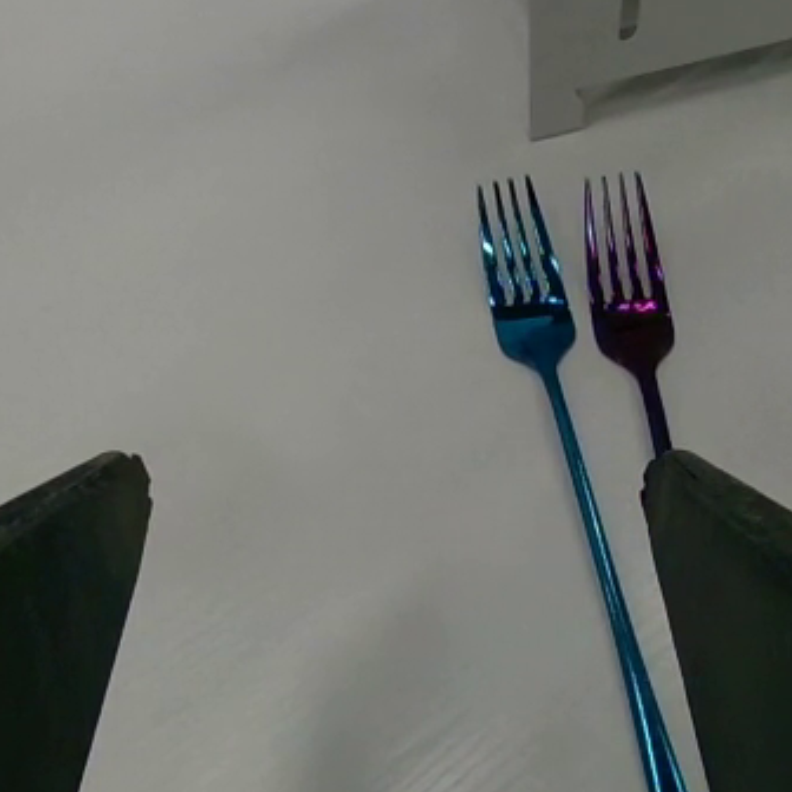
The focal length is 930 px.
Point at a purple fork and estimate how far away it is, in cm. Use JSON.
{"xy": [635, 314], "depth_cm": 27.8}
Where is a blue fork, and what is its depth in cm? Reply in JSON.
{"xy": [524, 279], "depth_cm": 28.8}
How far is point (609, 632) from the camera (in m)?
0.23
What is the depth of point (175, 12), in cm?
37.2
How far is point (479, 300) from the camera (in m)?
0.29
